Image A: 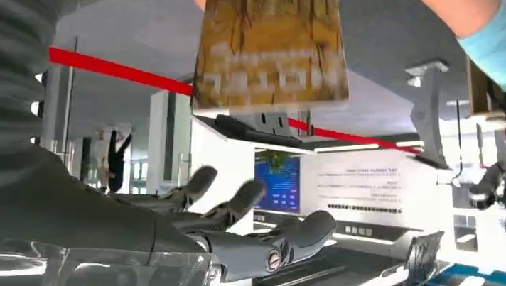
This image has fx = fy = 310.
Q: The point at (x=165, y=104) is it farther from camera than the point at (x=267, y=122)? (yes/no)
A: yes
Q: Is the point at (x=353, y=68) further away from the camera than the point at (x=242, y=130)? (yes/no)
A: yes
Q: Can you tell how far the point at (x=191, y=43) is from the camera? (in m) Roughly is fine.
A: 2.6 m
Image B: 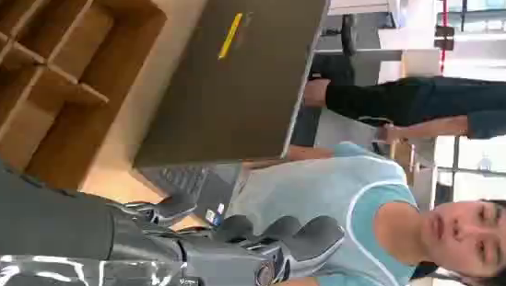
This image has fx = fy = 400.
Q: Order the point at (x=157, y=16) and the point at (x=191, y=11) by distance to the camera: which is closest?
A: the point at (x=157, y=16)
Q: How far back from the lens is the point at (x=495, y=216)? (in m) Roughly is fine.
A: 0.7 m
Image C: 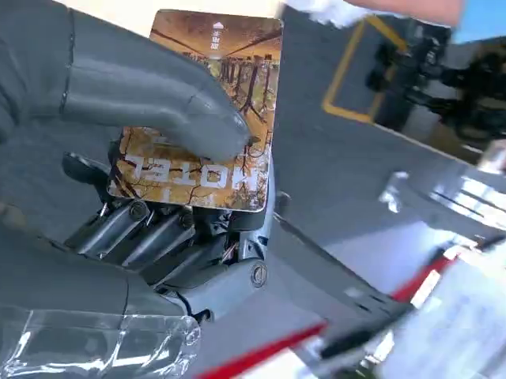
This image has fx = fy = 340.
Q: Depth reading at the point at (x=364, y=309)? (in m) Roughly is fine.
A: 1.1 m
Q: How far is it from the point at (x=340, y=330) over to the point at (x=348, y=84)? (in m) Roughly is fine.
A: 1.5 m
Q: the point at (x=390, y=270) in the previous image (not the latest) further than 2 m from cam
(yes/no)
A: no
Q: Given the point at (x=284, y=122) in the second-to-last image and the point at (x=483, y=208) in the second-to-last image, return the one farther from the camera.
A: the point at (x=483, y=208) in the second-to-last image
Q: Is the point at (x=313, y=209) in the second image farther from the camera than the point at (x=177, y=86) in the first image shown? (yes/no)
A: no
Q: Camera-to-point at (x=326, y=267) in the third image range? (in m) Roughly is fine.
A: 1.3 m
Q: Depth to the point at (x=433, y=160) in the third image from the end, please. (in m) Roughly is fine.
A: 2.7 m
